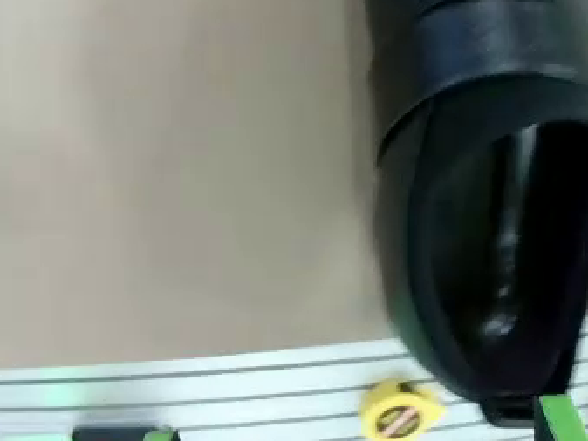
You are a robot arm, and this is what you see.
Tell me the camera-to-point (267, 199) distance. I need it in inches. 10.0 in
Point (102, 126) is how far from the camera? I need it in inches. 9.2 in
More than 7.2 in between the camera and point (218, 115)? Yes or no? yes
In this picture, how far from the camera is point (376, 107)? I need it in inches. 7.2 in
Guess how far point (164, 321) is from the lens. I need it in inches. 11.0 in
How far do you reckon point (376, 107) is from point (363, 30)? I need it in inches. 2.2 in
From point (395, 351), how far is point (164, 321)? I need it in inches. 9.8 in
